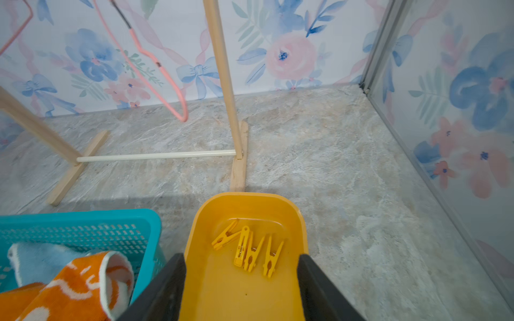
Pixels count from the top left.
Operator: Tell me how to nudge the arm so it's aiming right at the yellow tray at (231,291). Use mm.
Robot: 23 mm to the left, then 195 mm down
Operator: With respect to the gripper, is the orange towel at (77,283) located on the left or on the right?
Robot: left
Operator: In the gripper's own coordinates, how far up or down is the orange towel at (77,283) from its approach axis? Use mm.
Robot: 130 mm down
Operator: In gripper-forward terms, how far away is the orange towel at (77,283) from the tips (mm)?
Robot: 66 mm
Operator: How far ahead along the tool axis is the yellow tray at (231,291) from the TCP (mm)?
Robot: 96 mm
